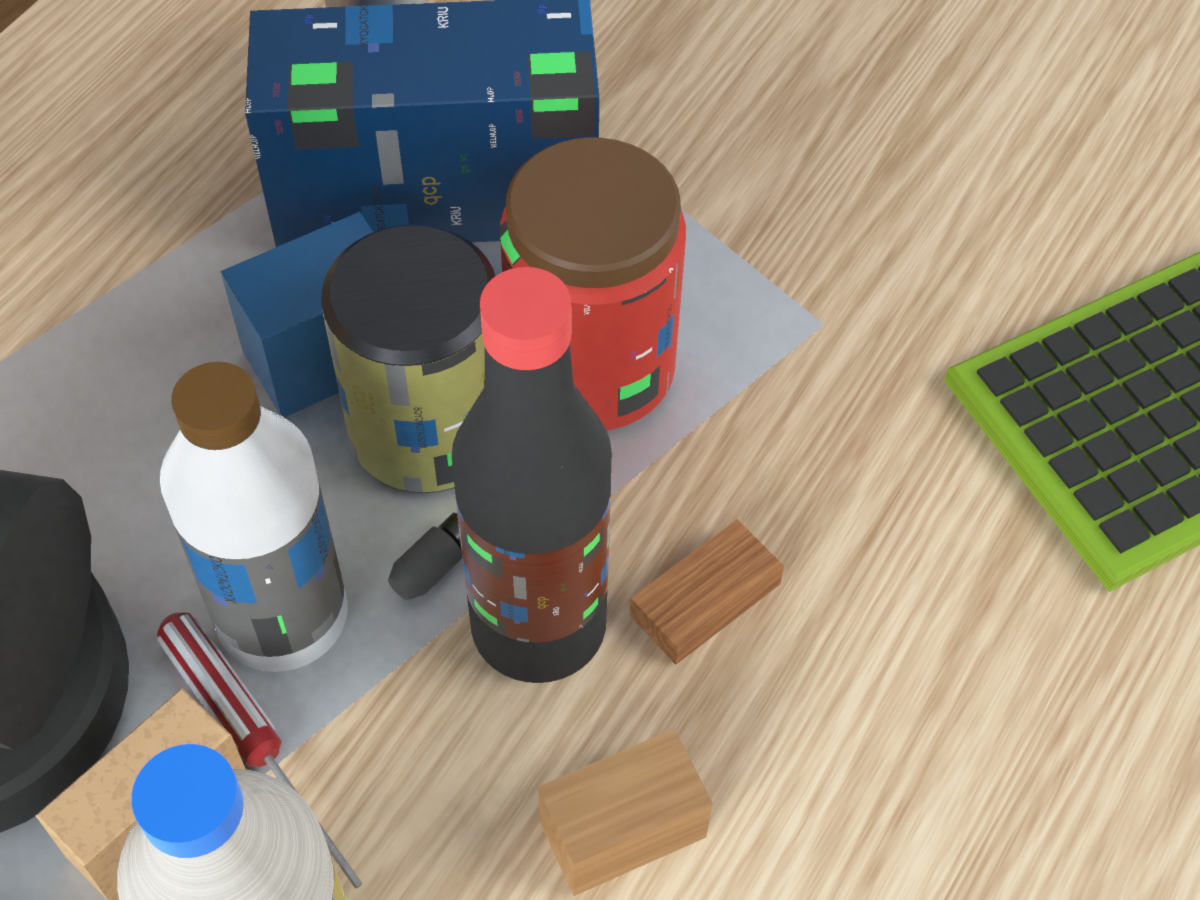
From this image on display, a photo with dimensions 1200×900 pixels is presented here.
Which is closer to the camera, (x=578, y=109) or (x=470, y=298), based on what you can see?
(x=470, y=298)

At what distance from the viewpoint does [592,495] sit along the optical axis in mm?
639

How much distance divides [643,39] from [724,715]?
0.403 m

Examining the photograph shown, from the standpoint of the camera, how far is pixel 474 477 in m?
0.632

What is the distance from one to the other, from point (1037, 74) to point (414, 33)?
0.351m

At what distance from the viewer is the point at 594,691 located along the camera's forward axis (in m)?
0.749

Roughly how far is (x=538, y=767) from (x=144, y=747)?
0.161 metres

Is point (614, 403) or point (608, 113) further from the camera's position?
point (608, 113)

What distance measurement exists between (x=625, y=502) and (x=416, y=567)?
0.342 feet

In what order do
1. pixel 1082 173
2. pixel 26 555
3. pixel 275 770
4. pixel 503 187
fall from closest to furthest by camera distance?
pixel 26 555 → pixel 275 770 → pixel 503 187 → pixel 1082 173

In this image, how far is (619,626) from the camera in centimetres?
76.5

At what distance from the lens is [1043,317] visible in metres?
0.859

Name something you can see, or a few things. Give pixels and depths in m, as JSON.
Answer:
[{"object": "block", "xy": [706, 591], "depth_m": 0.756}, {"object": "can", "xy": [407, 349], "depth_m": 0.709}]

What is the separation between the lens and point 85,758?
0.713 m

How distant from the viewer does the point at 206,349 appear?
33.17 inches

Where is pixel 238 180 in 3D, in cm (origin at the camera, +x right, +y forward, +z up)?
(-18.7, 90.1, 14.0)

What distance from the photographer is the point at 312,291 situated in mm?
783

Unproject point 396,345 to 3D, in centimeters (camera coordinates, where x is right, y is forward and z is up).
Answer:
(-8.3, 71.0, 4.3)
